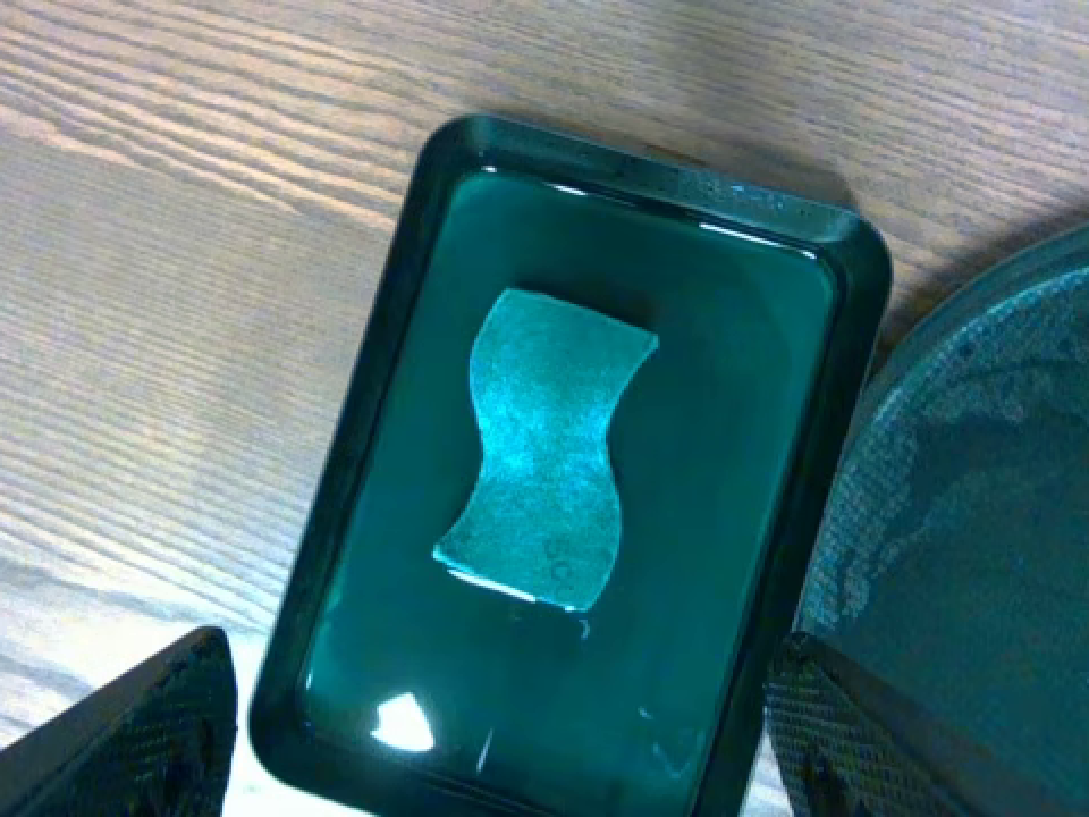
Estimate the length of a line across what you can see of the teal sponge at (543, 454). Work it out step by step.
Actual size ≈ 11.6 cm
Edge pixels: (517, 597), (572, 305)
Apparent size = sqrt((572 - 517)^2 + (597 - 305)^2) = 297 px
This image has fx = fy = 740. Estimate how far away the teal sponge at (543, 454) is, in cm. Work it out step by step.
Depth = focal length * actual size / apparent size = 740 * 11.6 / 297 = 28.9 cm
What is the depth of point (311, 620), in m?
0.315
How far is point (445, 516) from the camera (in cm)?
31.8
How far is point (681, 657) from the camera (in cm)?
30.7
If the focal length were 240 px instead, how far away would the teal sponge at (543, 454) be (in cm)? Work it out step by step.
Depth = focal length * actual size / apparent size = 240 * 11.6 / 297 = 9.4 cm
